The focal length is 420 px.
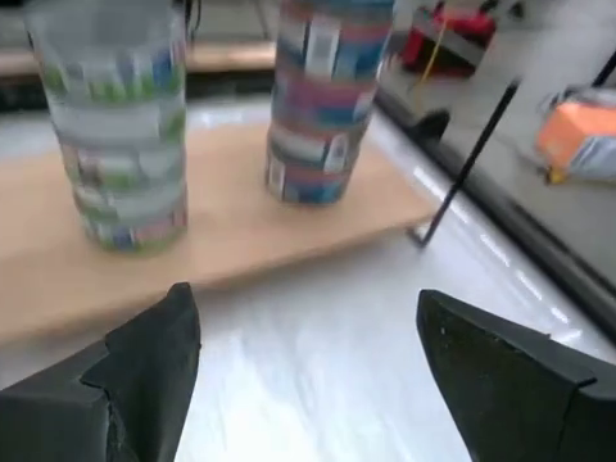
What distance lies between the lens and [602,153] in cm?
212.6

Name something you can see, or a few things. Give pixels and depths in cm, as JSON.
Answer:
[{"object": "shelf", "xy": [231, 220], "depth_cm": 35.8}]

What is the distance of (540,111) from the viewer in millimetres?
2727

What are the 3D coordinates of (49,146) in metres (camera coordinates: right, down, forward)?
(-0.299, -0.097, 0.452)

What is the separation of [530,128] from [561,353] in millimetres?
2831

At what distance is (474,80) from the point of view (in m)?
2.91

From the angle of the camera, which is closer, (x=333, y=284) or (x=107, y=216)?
(x=107, y=216)

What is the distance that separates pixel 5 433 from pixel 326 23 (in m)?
0.29

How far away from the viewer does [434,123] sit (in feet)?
1.92

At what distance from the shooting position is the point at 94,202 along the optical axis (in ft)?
0.89

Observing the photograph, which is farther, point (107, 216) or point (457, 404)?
point (107, 216)

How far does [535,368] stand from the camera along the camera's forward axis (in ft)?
0.22

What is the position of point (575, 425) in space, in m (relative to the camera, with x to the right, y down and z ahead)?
(0.037, 0.027, 0.059)

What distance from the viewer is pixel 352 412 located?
0.31 metres

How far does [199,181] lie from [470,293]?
282mm

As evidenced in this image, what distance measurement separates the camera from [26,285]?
0.28m

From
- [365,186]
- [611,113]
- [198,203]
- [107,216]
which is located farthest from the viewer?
[611,113]

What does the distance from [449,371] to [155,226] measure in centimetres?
25.6
